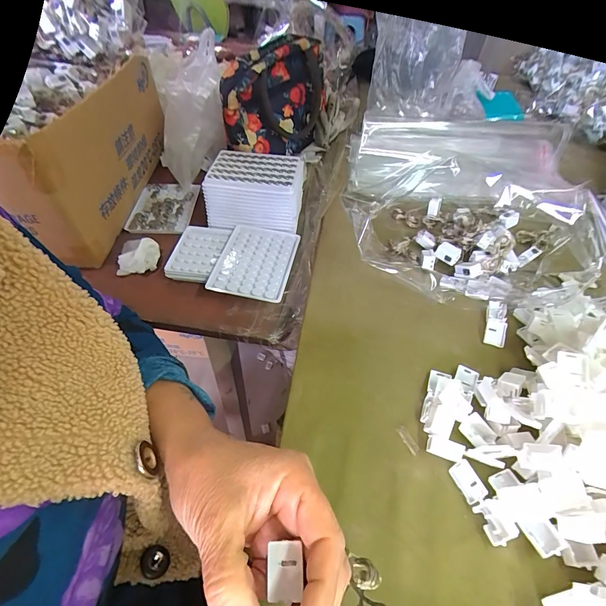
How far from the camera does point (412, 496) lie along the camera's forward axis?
0.272 metres

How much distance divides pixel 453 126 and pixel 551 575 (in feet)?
2.011

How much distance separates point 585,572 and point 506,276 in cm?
29.0

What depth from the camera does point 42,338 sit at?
21.7 cm

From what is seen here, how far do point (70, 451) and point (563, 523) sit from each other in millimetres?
321

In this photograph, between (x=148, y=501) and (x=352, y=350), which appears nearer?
(x=148, y=501)

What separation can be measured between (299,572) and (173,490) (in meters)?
0.083

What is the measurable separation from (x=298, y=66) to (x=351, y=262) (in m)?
0.424

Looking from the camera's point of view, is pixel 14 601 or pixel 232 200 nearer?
pixel 14 601

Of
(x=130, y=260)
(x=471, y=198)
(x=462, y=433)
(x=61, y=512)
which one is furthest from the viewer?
(x=471, y=198)

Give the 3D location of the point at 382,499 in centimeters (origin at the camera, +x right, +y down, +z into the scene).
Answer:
(6.0, 14.8, 26.9)

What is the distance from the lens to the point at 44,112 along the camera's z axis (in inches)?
16.33

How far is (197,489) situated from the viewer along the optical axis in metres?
0.196

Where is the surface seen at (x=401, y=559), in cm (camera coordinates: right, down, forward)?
(6.9, 17.8, 24.8)

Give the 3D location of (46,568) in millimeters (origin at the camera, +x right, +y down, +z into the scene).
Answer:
(-142, 147, 197)

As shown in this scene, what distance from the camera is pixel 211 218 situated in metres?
0.506

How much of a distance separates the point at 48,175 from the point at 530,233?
0.591 meters

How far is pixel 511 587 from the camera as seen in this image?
23.9cm

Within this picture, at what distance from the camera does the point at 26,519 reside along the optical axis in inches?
7.70

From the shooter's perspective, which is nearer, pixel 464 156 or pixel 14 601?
pixel 14 601

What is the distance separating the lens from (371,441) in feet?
0.977

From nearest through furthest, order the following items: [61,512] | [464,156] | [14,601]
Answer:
[14,601], [61,512], [464,156]

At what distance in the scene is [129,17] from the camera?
51.9 cm
